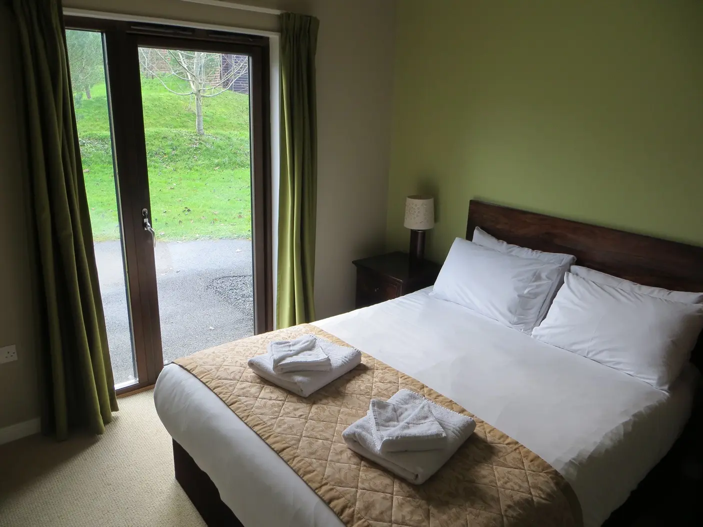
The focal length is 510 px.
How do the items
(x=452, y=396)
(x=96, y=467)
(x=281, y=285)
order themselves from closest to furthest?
1. (x=452, y=396)
2. (x=96, y=467)
3. (x=281, y=285)

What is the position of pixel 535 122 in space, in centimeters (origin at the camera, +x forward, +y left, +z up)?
(284, -103, 79)

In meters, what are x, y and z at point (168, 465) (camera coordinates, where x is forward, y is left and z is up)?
(2.50, 0.90, -1.00)

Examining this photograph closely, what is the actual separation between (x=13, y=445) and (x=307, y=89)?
2.53 metres

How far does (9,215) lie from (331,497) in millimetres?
2015

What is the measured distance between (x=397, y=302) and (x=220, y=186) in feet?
4.29

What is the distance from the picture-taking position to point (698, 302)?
2.23 meters

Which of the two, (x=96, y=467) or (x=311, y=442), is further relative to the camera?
(x=96, y=467)

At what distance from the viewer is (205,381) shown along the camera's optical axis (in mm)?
2051

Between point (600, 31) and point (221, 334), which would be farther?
point (221, 334)

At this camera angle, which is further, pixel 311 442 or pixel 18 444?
pixel 18 444

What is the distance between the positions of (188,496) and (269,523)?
943 mm

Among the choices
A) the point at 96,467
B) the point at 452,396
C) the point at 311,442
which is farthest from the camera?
the point at 96,467

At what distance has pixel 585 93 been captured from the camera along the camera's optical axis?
8.53 feet

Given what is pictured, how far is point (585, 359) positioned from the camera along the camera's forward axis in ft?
7.70

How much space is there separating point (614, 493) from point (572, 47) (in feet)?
6.92

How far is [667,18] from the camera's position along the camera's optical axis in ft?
7.43

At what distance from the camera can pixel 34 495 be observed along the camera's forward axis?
2.28 m

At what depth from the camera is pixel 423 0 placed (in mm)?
3303

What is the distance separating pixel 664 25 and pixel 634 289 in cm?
121

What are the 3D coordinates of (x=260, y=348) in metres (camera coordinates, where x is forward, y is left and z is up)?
(2.31, 0.42, -0.39)

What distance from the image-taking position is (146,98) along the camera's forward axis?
9.01 feet

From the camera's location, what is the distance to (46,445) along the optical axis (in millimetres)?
2596
